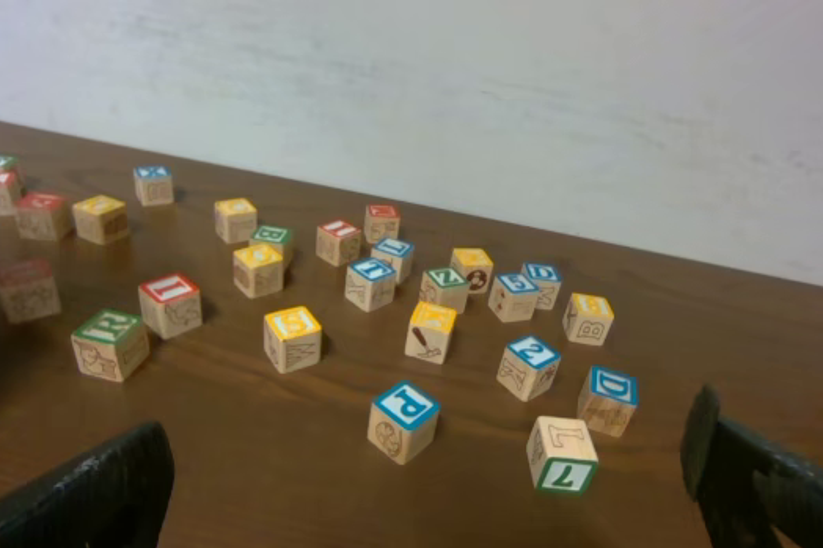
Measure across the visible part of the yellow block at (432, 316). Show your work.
Actual span ≈ 2.8 cm
Edges: (416, 312), (452, 321)
Apparent span = √((452 − 416)² + (321 − 312)²) = 37 px
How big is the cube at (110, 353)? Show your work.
Actual span ≈ 4.3 cm
Edges: (110, 310), (110, 379)
Apparent span = 379 − 310 = 69 px
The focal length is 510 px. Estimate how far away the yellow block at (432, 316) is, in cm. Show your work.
Depth = focal length × actual span ÷ apparent span = 510 × 2.8 ÷ 37 = 38.6 cm
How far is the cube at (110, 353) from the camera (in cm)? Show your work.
Depth = focal length × actual span ÷ apparent span = 510 × 4.3 ÷ 69 = 31.8 cm
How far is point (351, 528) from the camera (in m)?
0.26
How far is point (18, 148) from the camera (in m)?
0.59
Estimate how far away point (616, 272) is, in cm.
56.0
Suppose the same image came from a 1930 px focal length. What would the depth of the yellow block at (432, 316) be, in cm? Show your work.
Depth = focal length × actual span ÷ apparent span = 1930 × 2.8 ÷ 37 = 146.1 cm
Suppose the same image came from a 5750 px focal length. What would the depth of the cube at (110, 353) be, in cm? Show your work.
Depth = focal length × actual span ÷ apparent span = 5750 × 4.3 ÷ 69 = 358.3 cm
